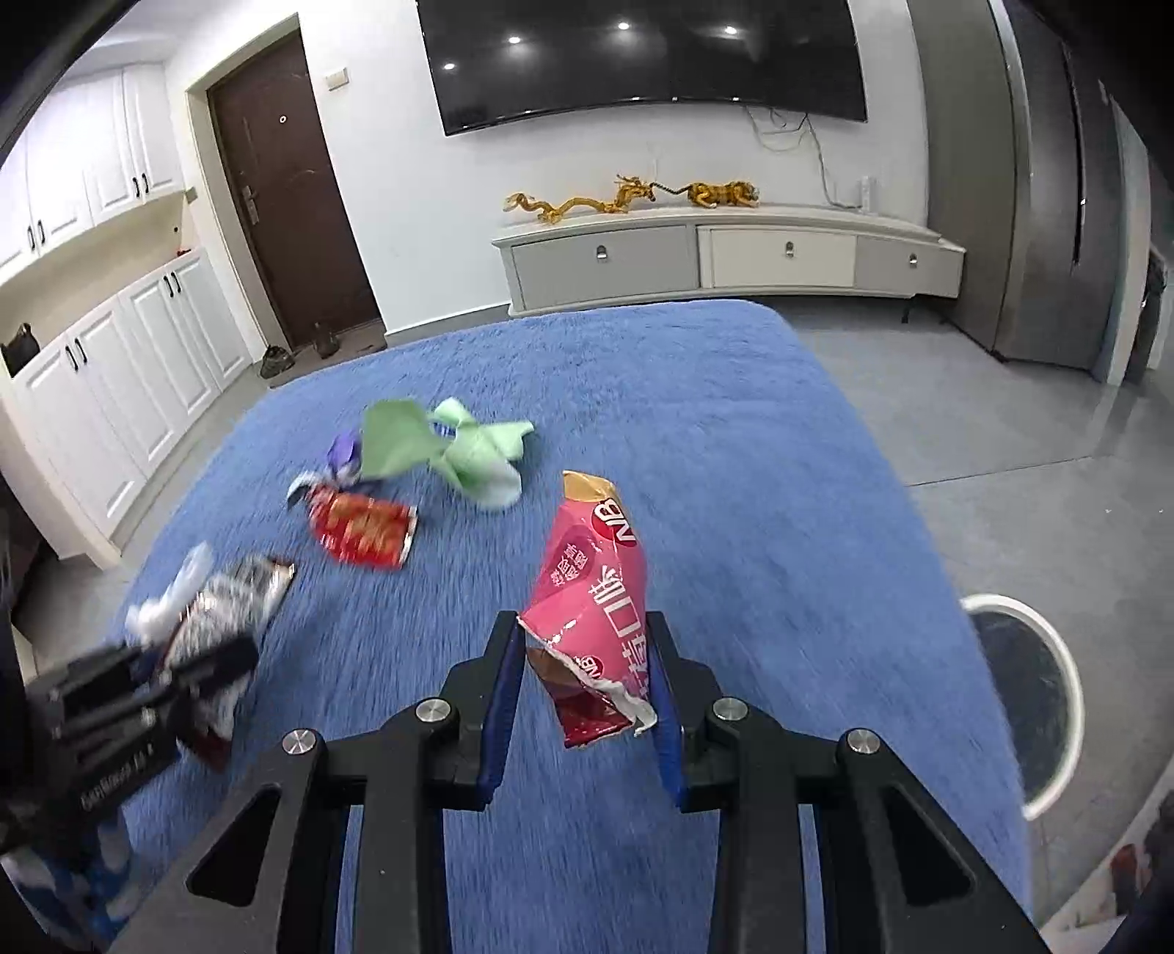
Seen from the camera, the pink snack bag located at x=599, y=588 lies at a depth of 11 cm.
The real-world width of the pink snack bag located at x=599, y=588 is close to 3 cm.
